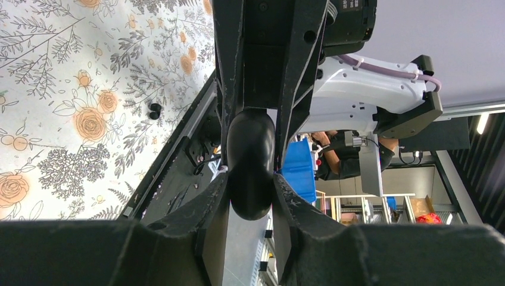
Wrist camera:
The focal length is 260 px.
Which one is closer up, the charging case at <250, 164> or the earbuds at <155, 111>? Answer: The charging case
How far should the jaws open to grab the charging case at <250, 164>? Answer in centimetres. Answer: 2.1 centimetres
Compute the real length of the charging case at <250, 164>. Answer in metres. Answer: 0.058 metres
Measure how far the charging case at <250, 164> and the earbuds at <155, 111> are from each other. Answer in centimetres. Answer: 34.0 centimetres
